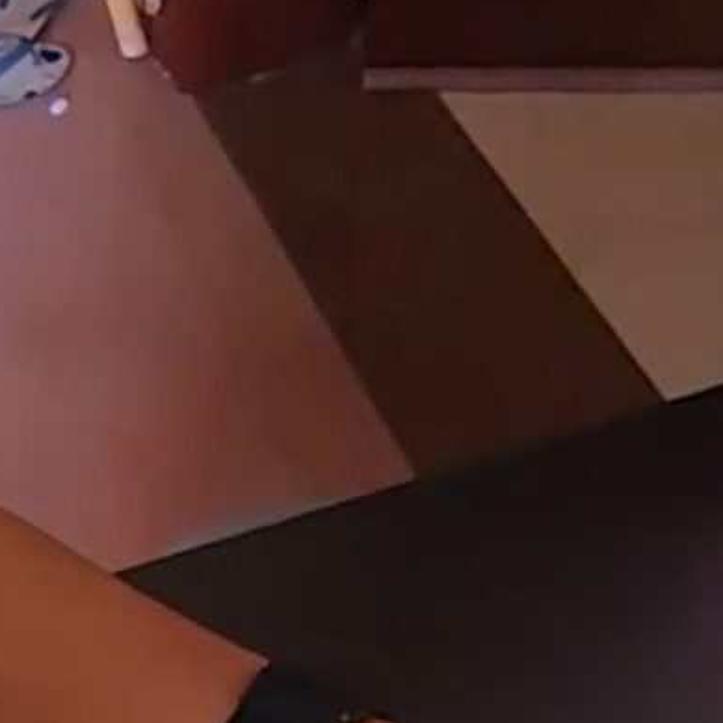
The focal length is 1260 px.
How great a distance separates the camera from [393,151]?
157.6cm

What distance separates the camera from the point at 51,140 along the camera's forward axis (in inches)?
58.24

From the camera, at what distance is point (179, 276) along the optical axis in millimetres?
1392

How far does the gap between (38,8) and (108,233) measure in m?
0.372

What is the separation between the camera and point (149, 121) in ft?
4.970

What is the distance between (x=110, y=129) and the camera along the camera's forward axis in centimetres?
149.9

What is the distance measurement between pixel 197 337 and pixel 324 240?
31.1 centimetres

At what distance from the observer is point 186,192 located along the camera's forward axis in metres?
1.455

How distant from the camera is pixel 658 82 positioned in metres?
1.646

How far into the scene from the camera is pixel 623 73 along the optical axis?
161.9 cm

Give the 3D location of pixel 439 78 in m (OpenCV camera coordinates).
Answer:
(0.092, -0.351, 1.593)

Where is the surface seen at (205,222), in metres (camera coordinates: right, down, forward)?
(-0.179, -0.159, 1.423)

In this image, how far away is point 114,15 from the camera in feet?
5.047

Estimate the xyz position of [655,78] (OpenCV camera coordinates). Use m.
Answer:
(0.356, -0.352, 1.640)

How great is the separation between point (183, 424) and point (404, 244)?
403 millimetres
